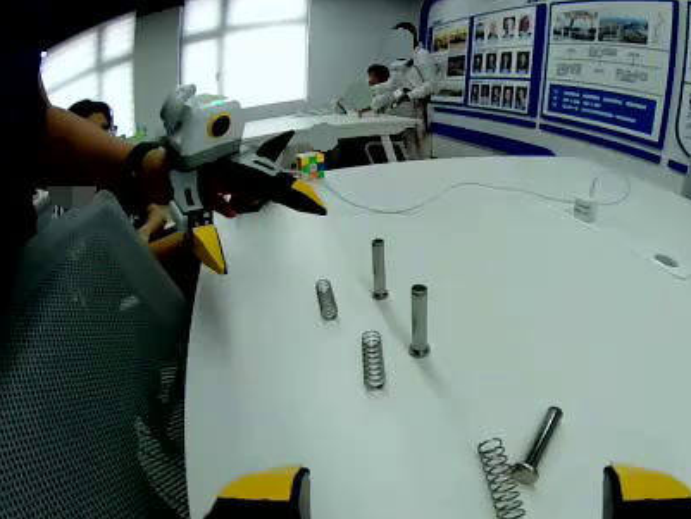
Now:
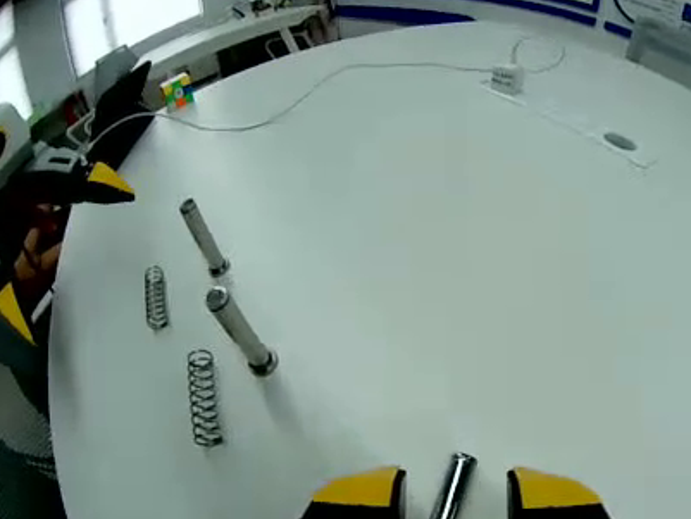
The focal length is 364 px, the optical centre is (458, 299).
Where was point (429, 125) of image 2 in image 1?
[529, 236]
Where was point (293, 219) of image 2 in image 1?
[437, 278]
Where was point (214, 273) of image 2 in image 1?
[375, 296]
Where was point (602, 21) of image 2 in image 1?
[666, 159]
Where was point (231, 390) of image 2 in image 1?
[391, 360]
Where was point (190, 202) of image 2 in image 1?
[378, 241]
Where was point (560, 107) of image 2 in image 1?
[624, 234]
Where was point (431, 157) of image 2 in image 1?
[532, 258]
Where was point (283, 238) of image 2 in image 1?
[430, 287]
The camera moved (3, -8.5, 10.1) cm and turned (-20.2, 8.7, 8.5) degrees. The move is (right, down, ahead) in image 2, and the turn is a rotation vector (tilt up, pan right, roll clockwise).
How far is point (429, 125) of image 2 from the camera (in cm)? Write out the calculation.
Same point in image 1: (529, 236)
Lens distortion: too large to triangulate
Depth by eye ≈ 34.2 cm
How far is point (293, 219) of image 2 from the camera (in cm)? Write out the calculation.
Same point in image 1: (437, 278)
Lens distortion: too large to triangulate
Depth by eye ≈ 24.3 cm
